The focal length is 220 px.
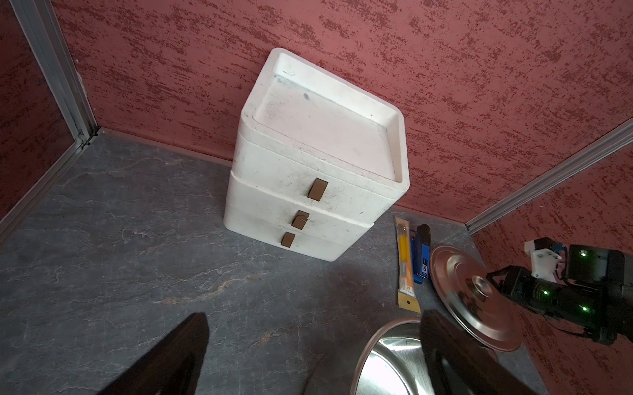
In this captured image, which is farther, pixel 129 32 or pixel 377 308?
pixel 377 308

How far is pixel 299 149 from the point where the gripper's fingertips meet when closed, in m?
0.233

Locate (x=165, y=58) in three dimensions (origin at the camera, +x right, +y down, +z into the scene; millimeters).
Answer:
(-271, -235, 404)

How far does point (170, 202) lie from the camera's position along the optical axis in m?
0.445

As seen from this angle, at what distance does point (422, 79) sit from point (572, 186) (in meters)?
0.586

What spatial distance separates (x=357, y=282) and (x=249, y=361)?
0.262 metres

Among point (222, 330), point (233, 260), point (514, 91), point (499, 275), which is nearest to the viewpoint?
point (222, 330)

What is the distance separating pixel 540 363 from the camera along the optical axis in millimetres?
620

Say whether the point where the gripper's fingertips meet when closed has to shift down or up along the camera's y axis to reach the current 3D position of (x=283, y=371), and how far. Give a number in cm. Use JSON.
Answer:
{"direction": "down", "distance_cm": 21.8}

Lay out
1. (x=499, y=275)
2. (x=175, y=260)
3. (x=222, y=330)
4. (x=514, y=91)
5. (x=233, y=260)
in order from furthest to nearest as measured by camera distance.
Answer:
(x=499, y=275), (x=514, y=91), (x=233, y=260), (x=175, y=260), (x=222, y=330)

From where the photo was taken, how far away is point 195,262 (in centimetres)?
40.2

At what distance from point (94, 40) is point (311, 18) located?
374 millimetres

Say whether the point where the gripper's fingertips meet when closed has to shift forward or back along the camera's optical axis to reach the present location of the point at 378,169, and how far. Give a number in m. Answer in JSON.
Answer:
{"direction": "forward", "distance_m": 0.267}

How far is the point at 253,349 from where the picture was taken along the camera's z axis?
363 mm

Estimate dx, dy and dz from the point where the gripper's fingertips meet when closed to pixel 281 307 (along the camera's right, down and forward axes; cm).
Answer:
(-6.1, 14.6, 32.1)

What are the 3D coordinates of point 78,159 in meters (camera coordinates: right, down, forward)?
(-0.448, -0.066, 0.422)

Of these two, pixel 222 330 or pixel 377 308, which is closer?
pixel 222 330

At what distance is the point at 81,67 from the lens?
41.1 centimetres

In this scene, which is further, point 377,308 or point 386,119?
point 377,308

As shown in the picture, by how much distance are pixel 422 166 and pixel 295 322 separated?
19.73 inches

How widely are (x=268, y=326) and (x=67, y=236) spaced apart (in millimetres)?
348

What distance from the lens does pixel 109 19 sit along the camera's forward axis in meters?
0.359

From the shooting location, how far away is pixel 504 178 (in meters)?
0.682

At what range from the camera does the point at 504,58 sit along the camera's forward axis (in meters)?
0.421

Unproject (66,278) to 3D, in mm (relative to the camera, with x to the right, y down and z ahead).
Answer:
(-361, 113, 323)

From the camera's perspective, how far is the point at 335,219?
390 millimetres

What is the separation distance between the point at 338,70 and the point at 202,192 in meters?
0.366
